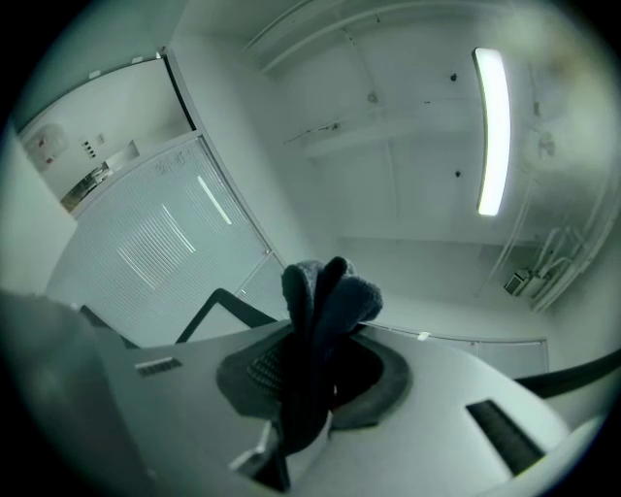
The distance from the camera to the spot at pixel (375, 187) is 1.85m.
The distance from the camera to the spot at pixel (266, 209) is 1.43m.
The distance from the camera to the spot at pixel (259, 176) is 1.33m.
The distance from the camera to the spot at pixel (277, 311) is 1.62m.
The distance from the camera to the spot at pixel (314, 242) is 2.15m.
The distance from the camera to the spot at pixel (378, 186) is 1.82m.
